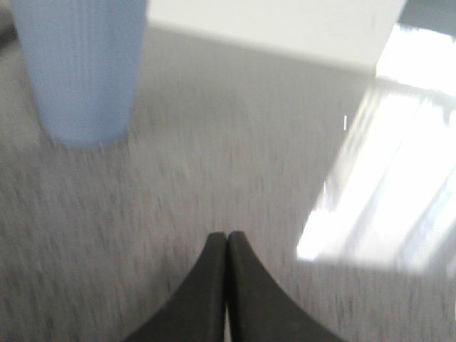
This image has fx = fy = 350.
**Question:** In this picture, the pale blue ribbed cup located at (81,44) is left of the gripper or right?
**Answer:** Left.

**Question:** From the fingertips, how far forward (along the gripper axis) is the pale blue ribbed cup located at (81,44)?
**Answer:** Around 0.099 m.

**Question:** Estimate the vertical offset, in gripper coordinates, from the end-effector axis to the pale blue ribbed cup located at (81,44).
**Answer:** 0.065 m up.

